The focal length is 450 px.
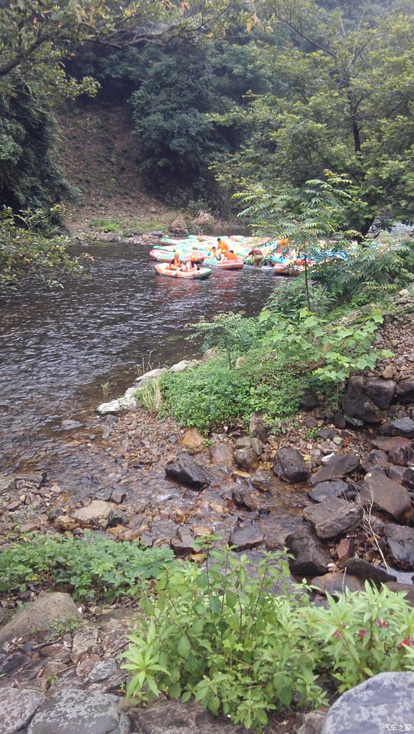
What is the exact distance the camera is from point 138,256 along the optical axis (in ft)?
65.8

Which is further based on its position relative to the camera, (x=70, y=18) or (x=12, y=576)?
(x=70, y=18)

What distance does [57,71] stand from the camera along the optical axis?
4.83 m

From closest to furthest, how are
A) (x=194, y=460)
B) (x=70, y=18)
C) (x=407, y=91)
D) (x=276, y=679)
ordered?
(x=276, y=679) → (x=70, y=18) → (x=194, y=460) → (x=407, y=91)

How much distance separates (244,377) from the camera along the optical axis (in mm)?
6516

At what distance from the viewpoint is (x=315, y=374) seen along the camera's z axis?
18.5ft

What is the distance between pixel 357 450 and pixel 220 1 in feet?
16.0

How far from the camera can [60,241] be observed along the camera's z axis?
203 inches

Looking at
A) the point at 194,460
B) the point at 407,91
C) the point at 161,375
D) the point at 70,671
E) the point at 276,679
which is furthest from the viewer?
the point at 407,91

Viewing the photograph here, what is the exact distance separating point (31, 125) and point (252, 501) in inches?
865

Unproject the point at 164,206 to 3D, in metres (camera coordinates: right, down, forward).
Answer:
(-3.05, -11.54, 32.34)

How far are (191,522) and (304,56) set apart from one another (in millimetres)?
12298

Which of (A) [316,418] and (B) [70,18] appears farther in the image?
(A) [316,418]

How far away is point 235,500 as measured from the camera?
482 cm

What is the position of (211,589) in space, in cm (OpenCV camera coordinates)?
(2, 104, 211)

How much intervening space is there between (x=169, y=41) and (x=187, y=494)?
4.83 metres

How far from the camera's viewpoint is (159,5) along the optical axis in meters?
4.37

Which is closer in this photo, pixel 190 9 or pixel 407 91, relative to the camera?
pixel 190 9

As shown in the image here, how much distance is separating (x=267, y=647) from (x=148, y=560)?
6.06ft

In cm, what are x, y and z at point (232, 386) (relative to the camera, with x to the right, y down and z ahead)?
(36, 28, 637)

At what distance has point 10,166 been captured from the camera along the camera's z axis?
63.0 ft

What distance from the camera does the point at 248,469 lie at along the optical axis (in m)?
5.38

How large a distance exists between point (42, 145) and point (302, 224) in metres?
20.5
